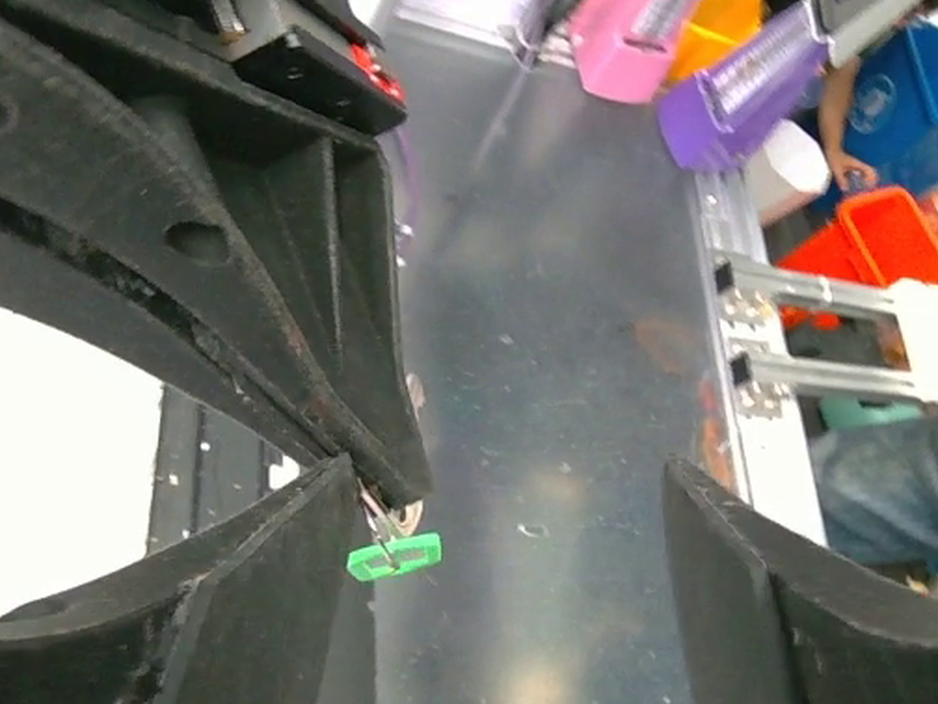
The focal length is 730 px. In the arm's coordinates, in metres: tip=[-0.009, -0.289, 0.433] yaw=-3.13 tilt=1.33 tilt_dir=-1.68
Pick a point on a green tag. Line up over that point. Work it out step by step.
Green tag: pixel (404, 555)
Where the gripper would land: (258, 639)
Error right in the picture ≈ -0.012 m (as if seen from straight overhead; perspective puts the point's pixel right of the landing spot)
Error up in the picture ≈ -0.012 m (as if seen from straight overhead; perspective puts the point's pixel above the landing spot)
Picture right, in the arm's axes = (cos(yaw), sin(yaw)) = (cos(-3.13), sin(-3.13)) = (-1.000, -0.012)
Picture up, in the arm's axes = (-sin(yaw), cos(yaw)) = (0.012, -1.000)
Move = error right × picture right + error up × picture up = -0.012 × (-1.000, -0.012) + (-0.012) × (0.012, -1.000) = (0.012, 0.012) m
Target = tip + move = (-0.009, -0.289) + (0.012, 0.012) = (0.003, -0.277) m
Distance to move = √(0.012² + 0.012²) = 0.017 m
Lined up already (within 0.02 m)? 0.017 < 0.02, so yes
